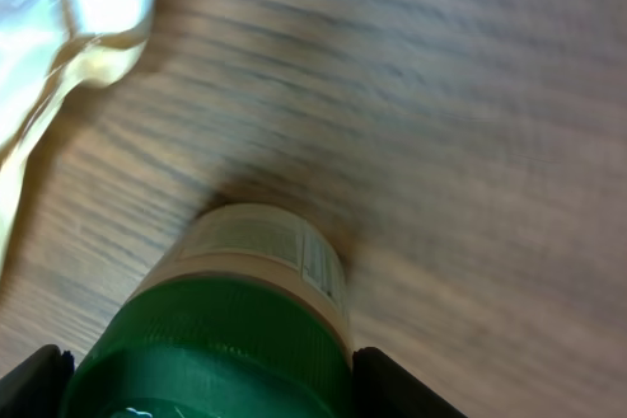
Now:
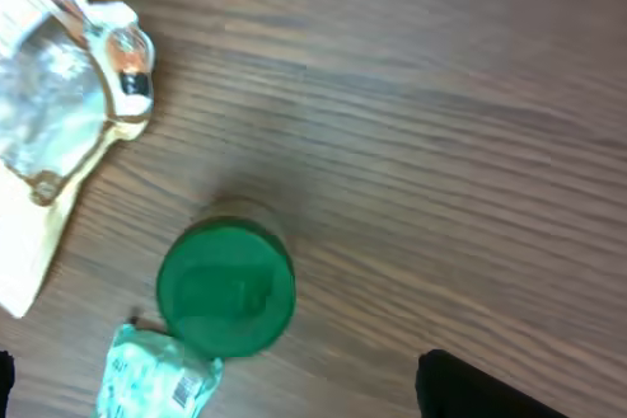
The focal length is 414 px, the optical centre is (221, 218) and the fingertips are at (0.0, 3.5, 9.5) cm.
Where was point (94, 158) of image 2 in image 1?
[47, 115]
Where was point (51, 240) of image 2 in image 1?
out of view
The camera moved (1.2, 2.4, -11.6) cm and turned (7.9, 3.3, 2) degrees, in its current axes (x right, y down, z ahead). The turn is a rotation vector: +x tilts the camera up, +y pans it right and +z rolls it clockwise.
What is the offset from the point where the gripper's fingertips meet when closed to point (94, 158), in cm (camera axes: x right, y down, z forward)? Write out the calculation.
In image 1: (47, 115)
Lens distortion: small
Without the rotation = (47, 115) rotated by (-7.9, -3.3, -2) degrees = (20, 179)
Parallax in x = 20 - 94 = -74 px
Pixels from centre = 20 - 221 = -201 px
Depth = (focal length · move right - pixels from centre · move ahead) / parallax = (414 · 1.2 - (-201) · (-11.6)) / (-74) = (496.8 - 2331.6) / (-74) = -1834.8 / (-74) = 24.8 cm
Right of the camera = (x - centre x) · depth / focal length = (94 - 221) · 24.8 / 414 = -7.6 cm
Down from the camera = (y - centre y) · depth / focal length = (158 - 218) · 24.8 / 414 = -3.6 cm
Offset = (right, down, depth) - fingertips = (-7.6, -3.6, 24.8) - (0.0, 3.5, 9.5) = (-7.6, -7.1, 15.3) cm
Between the fingers? no
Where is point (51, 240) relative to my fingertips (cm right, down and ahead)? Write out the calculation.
In image 1: out of view, so can't triangulate
Estimated depth ≈ 26.9 cm
Right of the camera = (x - centre x) · depth / focal length = (51 - 221) · 26.9 / 414 = -11.0 cm
Down from the camera = (y - centre y) · depth / focal length = (240 - 218) · 26.9 / 414 = 1.4 cm
Offset = (right, down, depth) - fingertips = (-11.0, 1.4, 26.9) - (0.0, 3.5, 9.5) = (-11.0, -2.1, 17.4) cm
Between the fingers? no
